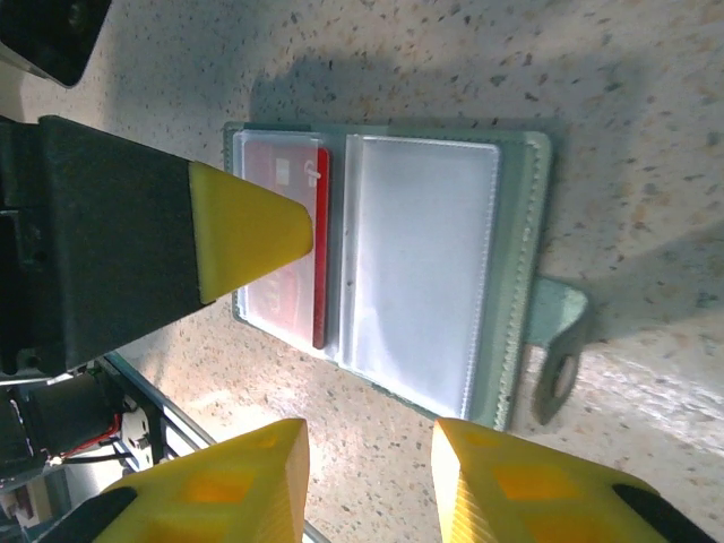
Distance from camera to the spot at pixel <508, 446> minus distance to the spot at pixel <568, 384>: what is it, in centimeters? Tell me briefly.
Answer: About -5.8 centimeters.
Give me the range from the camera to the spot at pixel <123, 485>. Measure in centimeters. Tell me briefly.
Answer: Depth: 6.4 centimeters.
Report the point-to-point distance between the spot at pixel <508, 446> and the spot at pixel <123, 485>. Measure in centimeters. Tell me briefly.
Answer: Looks like 6.1 centimeters.
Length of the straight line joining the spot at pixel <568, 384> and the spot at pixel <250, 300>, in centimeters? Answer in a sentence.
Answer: My estimate is 15.0 centimeters.
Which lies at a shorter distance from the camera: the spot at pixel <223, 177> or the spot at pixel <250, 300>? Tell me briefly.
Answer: Should be the spot at pixel <223, 177>.
